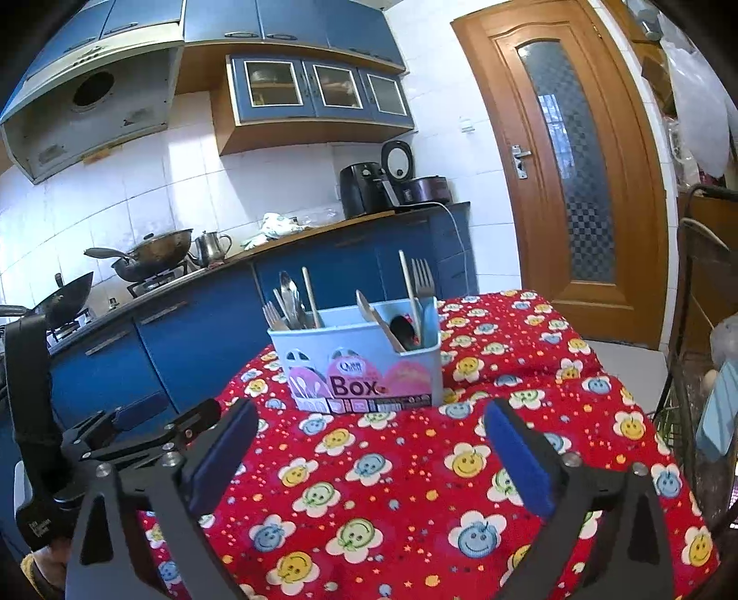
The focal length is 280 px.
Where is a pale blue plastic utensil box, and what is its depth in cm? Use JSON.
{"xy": [342, 367], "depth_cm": 29.8}
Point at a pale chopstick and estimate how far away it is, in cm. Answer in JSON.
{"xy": [416, 315], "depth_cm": 32.0}
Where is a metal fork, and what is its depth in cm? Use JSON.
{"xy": [272, 317], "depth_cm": 33.1}
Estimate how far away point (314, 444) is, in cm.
27.9
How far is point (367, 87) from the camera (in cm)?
115.9
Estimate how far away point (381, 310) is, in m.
0.333
